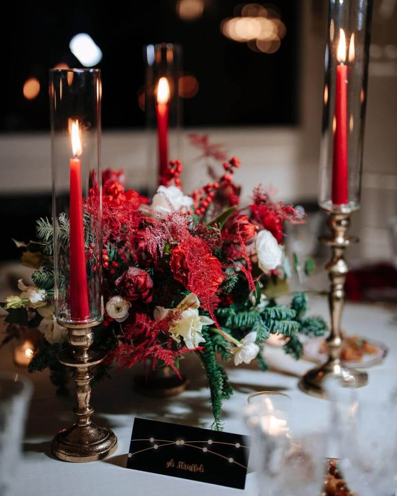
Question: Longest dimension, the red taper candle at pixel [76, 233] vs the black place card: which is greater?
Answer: The red taper candle.

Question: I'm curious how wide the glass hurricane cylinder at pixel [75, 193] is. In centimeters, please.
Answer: ~4.2 cm.

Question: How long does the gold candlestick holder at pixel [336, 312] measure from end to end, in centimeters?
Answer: ~20.9 cm.

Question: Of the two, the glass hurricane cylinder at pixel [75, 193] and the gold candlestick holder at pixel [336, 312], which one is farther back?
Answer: The gold candlestick holder.

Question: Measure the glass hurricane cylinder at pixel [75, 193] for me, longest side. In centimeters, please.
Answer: ~23.2 cm.

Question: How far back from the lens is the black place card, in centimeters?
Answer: ~87.3 cm.

